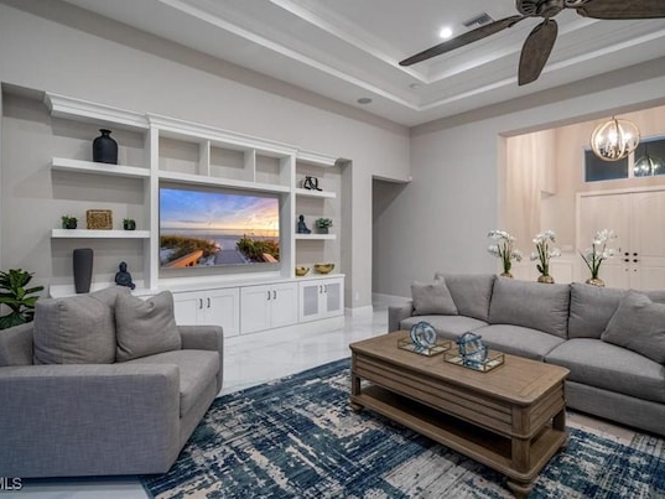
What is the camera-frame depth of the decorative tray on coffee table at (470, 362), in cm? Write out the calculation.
Edges: (444, 361), (505, 360)
Actual size across the line of sight: about 39.1 cm
Size in the image = sqrt((505 - 444)^2 + (361 - 360)^2) = 61 px
Focal length: about 370 px
Distance = focal length * actual size / size in the image = 370 * 39.1 / 61 = 237.2 cm
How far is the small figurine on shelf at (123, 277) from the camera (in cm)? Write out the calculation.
Edges: (121, 261), (133, 289)
Actual size across the line of sight: about 31.1 cm
Size in the image = sqrt((133 - 121)^2 + (289 - 261)^2) = 30 px
Distance = focal length * actual size / size in the image = 370 * 31.1 / 30 = 383.6 cm
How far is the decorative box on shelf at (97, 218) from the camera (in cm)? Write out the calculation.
Edges: (85, 219), (112, 219)
Actual size across the line of sight: about 26.9 cm
Size in the image = 112 - 85 = 27 px
Distance = focal length * actual size / size in the image = 370 * 26.9 / 27 = 368.6 cm
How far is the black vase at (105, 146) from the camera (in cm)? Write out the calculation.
Edges: (105, 128), (105, 163)
Actual size across the line of sight: about 34.5 cm
Size in the image = 163 - 128 = 35 px
Distance = focal length * actual size / size in the image = 370 * 34.5 / 35 = 364.7 cm
